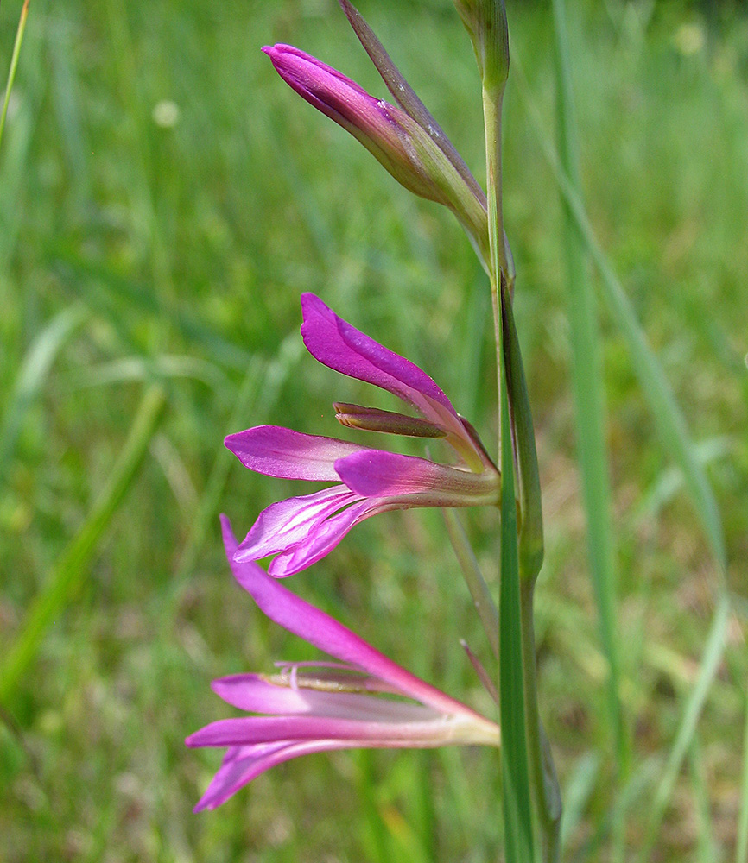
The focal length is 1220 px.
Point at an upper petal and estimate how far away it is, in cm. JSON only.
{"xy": [315, 700], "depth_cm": 17.0}
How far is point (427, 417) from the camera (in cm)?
15.2
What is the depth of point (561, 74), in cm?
18.2
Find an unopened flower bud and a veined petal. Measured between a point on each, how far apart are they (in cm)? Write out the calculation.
Unopened flower bud: pixel (385, 136), depth ≈ 14.9 cm
Veined petal: pixel (338, 731), depth ≈ 16.2 cm
Offset in the image plane ≈ 7.6 cm
Depth offset = 16.2 - 14.9 = 1.3 cm
Total distance = sqrt(offset in the image plane^2 + depth offset^2) = sqrt(7.6^2 + 1.3^2) = 7.7 cm
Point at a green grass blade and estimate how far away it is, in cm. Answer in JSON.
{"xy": [639, 352], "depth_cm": 19.5}
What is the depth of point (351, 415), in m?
0.154
